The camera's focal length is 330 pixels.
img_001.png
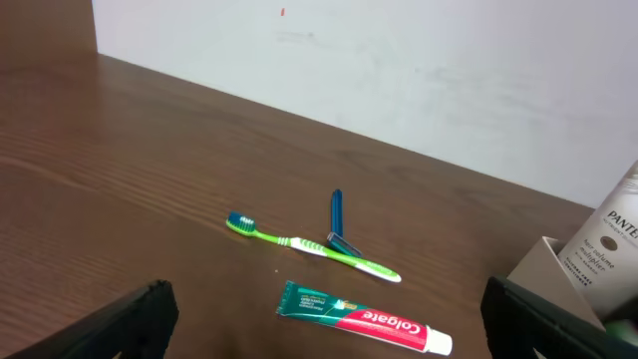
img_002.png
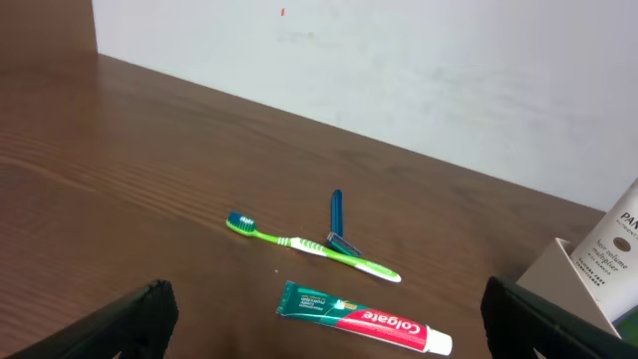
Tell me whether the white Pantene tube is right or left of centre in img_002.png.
right

